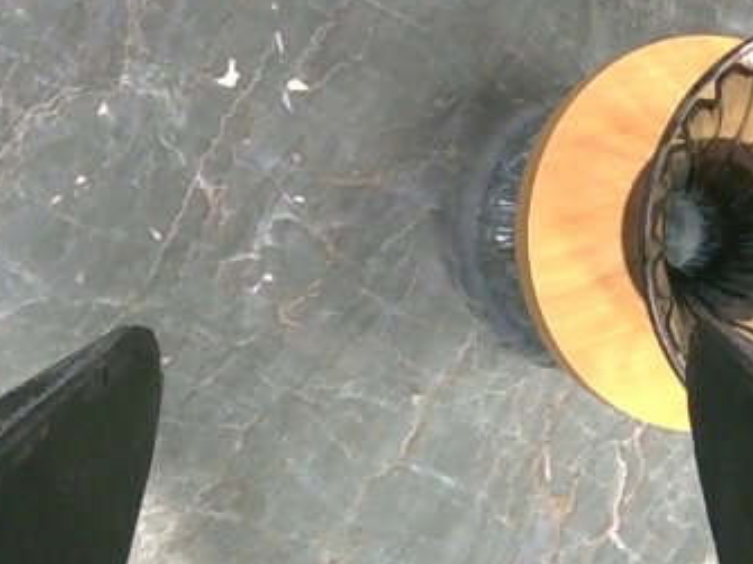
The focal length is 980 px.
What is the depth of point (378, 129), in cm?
37.3
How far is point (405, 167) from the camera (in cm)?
37.7
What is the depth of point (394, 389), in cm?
37.7
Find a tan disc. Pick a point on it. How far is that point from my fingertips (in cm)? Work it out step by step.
Where the fingertips would meet: at (418, 349), depth: about 14.9 cm
Tan disc: at (587, 248), depth: about 28.2 cm
Forward = object depth - fingertip depth = 28.2 - 14.9 = 13.3 cm
Right of the fingertips: about 4.7 cm
Down from the fingertips: about -1.3 cm
Total distance = sqrt(forward^2 + right^2 + down^2) = sqrt(13.3^2 + 4.7^2 + (-1.3)^2) = 14.2 cm
